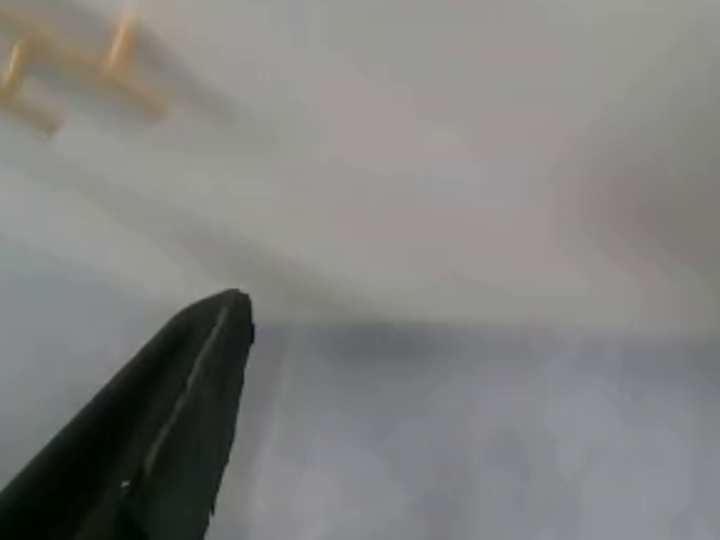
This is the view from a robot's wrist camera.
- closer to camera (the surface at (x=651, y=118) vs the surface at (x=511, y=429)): surface at (x=651, y=118)
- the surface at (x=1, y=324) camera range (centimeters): 84.2
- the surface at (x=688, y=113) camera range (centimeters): 31.5
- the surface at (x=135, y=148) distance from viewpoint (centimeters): 50.4
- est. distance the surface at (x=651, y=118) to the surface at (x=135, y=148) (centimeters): 30.4
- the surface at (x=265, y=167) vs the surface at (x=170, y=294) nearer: surface at (x=265, y=167)
